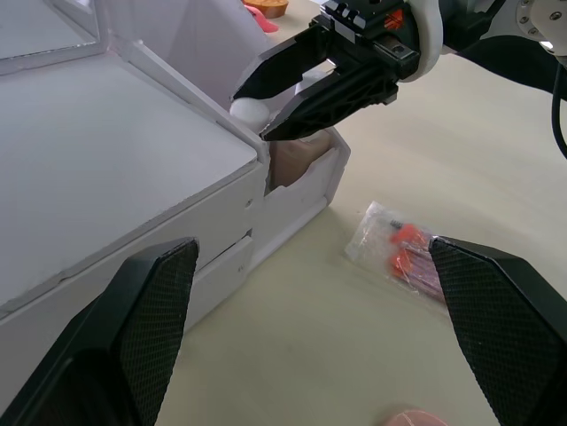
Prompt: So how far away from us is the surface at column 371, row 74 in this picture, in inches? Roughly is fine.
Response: Around 7 in.

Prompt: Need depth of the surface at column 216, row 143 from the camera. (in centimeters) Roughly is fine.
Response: Roughly 17 cm.

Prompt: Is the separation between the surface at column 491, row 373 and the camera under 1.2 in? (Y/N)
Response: N

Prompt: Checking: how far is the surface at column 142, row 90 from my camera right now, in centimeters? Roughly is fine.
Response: It's about 19 cm away.

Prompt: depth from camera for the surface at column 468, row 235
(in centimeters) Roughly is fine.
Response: Roughly 32 cm.

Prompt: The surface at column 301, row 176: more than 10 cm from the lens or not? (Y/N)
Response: Y

